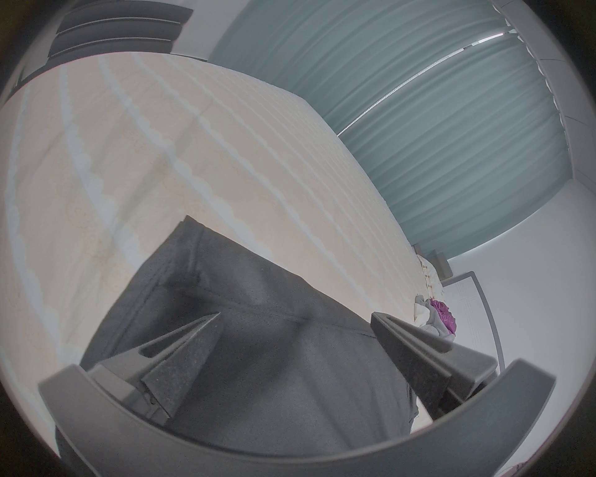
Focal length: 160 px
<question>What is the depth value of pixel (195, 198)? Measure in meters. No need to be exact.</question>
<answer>Approximately 0.12 m</answer>
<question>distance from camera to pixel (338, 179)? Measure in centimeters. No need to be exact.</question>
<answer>Approximately 43 cm</answer>
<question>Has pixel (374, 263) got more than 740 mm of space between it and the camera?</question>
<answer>No</answer>
